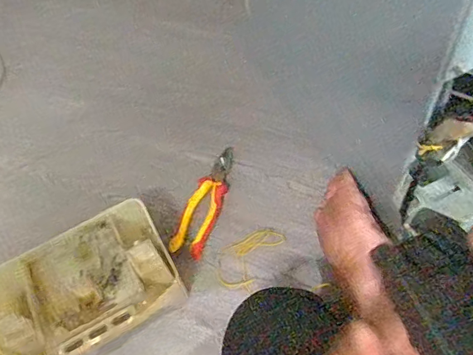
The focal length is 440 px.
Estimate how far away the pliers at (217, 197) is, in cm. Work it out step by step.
Edges: (226, 147), (181, 247)
Physical span across the view: about 17.4 cm
Span in the image = sqrt((226 - 181)^2 + (247 - 147)^2) = 110 px
Depth = focal length * physical span / span in the image = 440 * 17.4 / 110 = 69.6 cm
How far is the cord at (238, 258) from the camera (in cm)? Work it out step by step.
Edges: (267, 228), (226, 287)
Physical span across the view: about 10.9 cm
Span in the image = sqrt((267 - 226)^2 + (287 - 228)^2) = 72 px
Depth = focal length * physical span / span in the image = 440 * 10.9 / 72 = 66.6 cm
